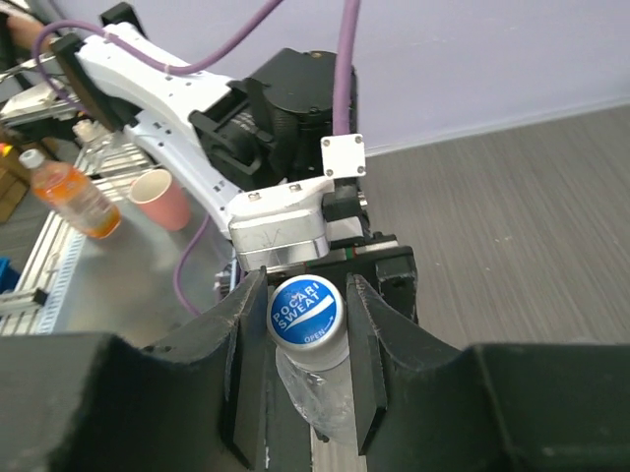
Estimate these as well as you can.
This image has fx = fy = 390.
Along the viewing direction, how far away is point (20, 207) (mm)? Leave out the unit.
2280
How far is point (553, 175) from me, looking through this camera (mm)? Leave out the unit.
653
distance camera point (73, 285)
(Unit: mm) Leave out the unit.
740
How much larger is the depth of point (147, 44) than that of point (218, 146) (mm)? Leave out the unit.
65
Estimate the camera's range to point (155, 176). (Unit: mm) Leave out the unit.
720
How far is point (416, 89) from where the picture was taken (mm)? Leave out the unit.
738
